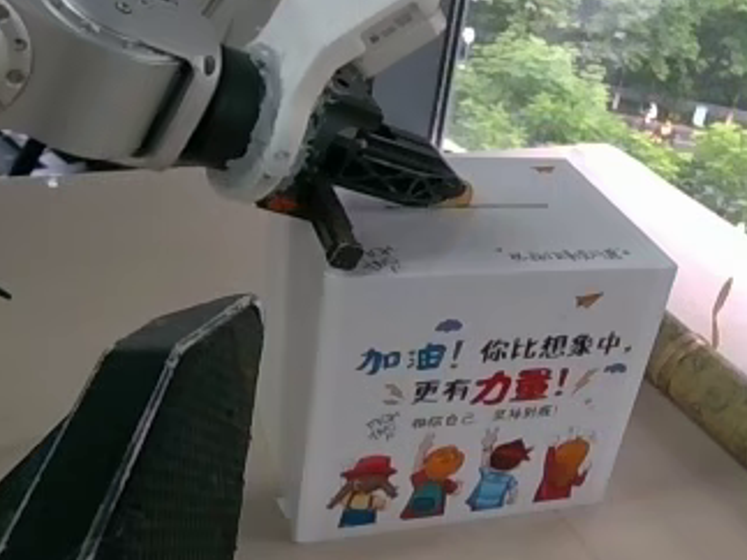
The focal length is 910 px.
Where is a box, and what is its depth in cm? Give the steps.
Position in the image: (449, 380)
Edges: (449, 208), (492, 518)
Size in pixels = √((492 − 449)² + (518 − 208)²) = 313 px
Real size ≈ 17.2 cm
Depth = focal length × real size / size in pixels = 910 × 17.2 / 313 = 50.0 cm
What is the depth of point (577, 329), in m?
0.466
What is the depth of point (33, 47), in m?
0.293
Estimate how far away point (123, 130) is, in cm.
32.9
